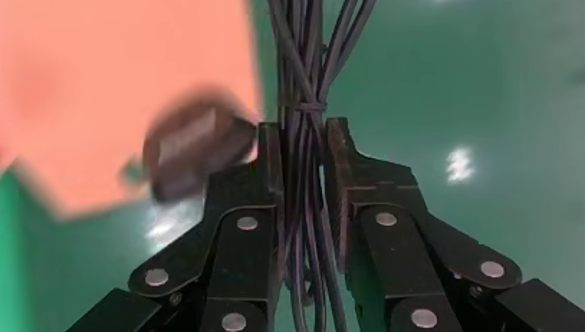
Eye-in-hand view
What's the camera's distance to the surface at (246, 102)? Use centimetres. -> Maybe 57.3 centimetres.
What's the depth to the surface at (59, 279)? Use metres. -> Around 0.484 metres.
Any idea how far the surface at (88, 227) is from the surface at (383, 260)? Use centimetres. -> Close to 44.0 centimetres.
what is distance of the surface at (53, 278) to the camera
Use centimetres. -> It's roughly 48.0 centimetres from the lens.
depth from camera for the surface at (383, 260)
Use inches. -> I'd estimate 4.0 inches.
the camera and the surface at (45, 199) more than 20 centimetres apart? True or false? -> True.
